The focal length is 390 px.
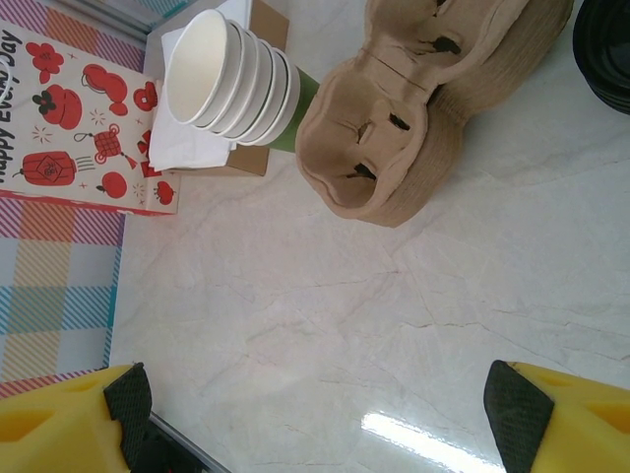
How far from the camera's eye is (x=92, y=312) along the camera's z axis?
0.799 metres

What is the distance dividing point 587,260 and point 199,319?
479 millimetres

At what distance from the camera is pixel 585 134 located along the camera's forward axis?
10.59 inches

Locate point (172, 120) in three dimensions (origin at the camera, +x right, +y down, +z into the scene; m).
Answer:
(-0.196, -0.166, 0.547)

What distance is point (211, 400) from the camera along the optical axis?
53.1 cm

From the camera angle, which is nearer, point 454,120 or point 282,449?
point 454,120

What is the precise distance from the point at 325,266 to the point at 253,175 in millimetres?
170

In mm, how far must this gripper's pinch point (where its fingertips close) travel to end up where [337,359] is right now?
316

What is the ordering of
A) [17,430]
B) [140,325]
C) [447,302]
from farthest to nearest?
[140,325] > [447,302] > [17,430]

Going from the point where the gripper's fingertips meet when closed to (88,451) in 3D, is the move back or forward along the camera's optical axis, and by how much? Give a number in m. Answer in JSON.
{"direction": "back", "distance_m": 0.023}

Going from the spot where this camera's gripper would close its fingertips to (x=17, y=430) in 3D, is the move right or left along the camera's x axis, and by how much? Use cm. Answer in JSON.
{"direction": "left", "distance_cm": 5.5}

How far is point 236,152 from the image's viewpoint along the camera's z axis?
1.499 ft

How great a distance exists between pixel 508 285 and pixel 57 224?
788 millimetres

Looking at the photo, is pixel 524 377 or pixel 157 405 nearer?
pixel 524 377

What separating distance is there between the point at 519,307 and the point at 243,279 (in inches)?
12.94

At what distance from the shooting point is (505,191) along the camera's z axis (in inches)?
11.87

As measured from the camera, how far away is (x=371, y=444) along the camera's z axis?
0.360 metres

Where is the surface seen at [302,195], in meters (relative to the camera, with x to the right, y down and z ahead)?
(-0.009, -0.049, 0.450)

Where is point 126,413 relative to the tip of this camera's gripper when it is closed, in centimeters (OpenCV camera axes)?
(-4.1, 0.3, -1.0)

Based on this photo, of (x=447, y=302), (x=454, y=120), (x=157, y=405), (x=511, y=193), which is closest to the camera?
(x=454, y=120)

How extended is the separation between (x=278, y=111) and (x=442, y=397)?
0.275 m

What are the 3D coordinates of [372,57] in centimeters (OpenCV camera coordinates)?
(4.4, -12.7, 27.0)

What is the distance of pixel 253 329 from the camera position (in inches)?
19.15

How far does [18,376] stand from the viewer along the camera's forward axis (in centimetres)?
70.8

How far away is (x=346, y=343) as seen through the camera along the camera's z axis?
1.278 ft

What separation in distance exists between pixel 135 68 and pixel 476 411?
0.901 m

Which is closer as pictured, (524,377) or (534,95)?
(524,377)
